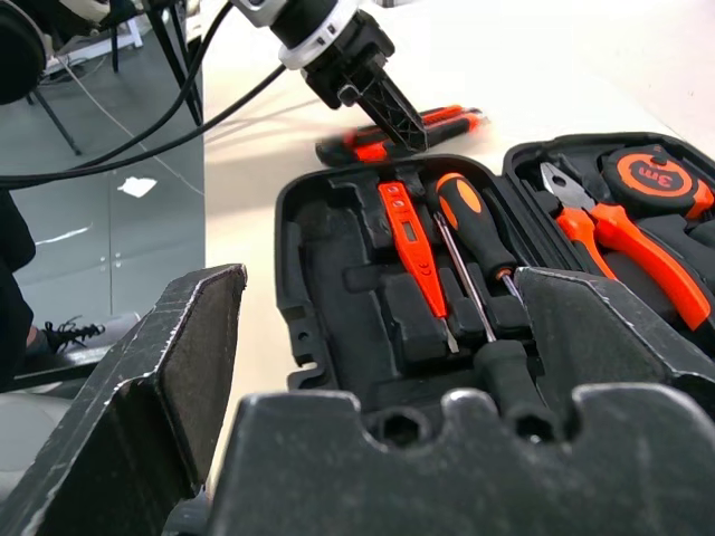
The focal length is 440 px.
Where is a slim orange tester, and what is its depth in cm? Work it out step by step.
Location: (408, 239)
Opposite edges: (408, 271), (435, 263)
Span in the image = √((435 − 408)² + (271 − 263)²) = 28 px
Physical span ≈ 1.6 cm
Distance = focal length × physical span ÷ span in the image = 440 × 1.6 ÷ 28 = 25.1 cm
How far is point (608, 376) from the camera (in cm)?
6.9
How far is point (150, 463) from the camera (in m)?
0.060
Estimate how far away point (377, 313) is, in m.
0.241
